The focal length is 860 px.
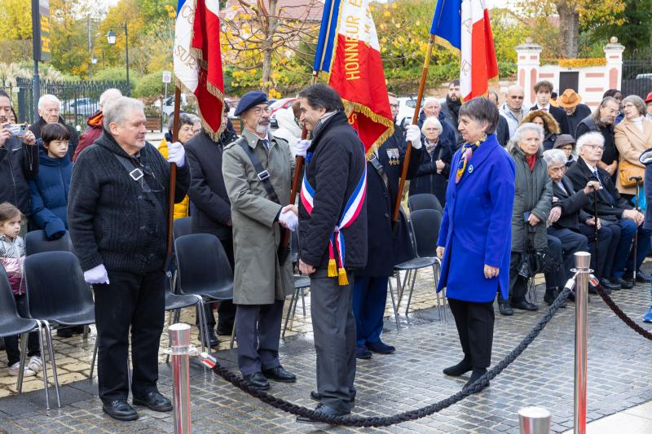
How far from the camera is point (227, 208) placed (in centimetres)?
716

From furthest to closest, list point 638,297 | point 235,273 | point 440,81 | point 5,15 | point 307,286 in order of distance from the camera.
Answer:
point 5,15 > point 440,81 > point 638,297 > point 307,286 > point 235,273

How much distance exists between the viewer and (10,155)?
7148mm

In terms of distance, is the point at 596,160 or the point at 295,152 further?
the point at 596,160

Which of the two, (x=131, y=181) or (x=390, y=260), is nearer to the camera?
(x=131, y=181)

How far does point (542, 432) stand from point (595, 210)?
7020 millimetres

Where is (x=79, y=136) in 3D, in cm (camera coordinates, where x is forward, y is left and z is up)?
(961, 277, 91)

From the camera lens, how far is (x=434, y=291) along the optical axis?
31.0 ft

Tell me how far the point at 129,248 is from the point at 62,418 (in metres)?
1.16

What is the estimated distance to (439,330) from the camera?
7.70m

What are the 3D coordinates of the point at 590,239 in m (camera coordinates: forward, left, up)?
(9.45, -2.92, -0.25)

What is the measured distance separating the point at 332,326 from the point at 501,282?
1350 mm

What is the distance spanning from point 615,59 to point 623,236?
21.1 meters

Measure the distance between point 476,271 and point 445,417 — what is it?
1.06 m

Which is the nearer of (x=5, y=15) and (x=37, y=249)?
(x=37, y=249)

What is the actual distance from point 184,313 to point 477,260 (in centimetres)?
357

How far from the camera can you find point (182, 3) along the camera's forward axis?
5.85 metres

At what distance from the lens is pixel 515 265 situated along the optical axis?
8445 mm

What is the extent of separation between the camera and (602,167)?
33.4 ft

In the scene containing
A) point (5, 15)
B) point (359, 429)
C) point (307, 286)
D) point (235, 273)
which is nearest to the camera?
point (359, 429)

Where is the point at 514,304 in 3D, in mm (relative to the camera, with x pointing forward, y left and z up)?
(8555, -1885, -871)

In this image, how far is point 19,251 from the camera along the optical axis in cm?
671

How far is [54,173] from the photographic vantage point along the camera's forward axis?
7.52 meters
